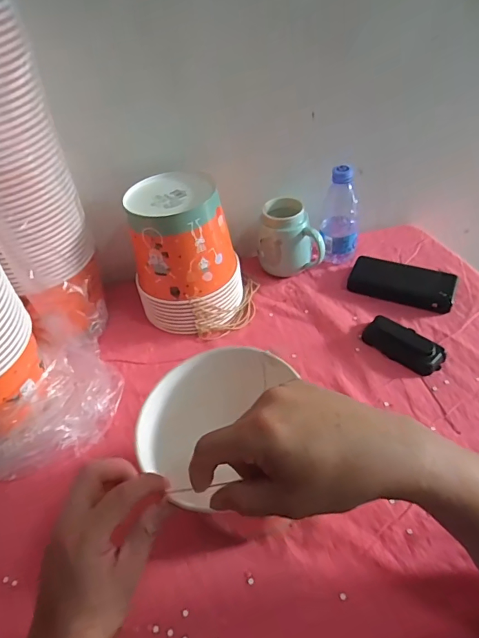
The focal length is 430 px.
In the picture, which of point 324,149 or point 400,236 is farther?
point 400,236

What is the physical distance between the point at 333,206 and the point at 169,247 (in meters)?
0.292

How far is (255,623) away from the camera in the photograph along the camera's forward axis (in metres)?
0.402

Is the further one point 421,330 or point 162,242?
point 421,330

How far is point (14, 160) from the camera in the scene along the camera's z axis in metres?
0.449

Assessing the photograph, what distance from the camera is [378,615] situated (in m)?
0.400

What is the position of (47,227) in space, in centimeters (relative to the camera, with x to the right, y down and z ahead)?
(-23.2, -11.1, 51.5)

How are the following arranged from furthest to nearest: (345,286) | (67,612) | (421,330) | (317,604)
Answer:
(345,286), (421,330), (317,604), (67,612)

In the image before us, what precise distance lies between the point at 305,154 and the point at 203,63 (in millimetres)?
203

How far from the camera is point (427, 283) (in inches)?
26.60

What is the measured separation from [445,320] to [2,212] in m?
0.599

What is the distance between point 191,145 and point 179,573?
0.593 meters

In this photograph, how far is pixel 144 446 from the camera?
0.403 meters

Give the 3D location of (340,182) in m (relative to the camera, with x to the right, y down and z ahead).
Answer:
(0.157, -0.214, 0.677)

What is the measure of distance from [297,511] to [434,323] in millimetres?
462

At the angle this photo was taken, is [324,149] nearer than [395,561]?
No

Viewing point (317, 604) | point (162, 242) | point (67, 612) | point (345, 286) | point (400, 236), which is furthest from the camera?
point (400, 236)

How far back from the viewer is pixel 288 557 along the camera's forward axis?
441mm

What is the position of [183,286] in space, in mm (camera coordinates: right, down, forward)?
(-79, -46, 610)

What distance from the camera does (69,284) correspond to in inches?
22.45

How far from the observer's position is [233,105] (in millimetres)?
668

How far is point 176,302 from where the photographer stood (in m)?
0.632

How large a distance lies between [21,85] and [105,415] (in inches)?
15.33
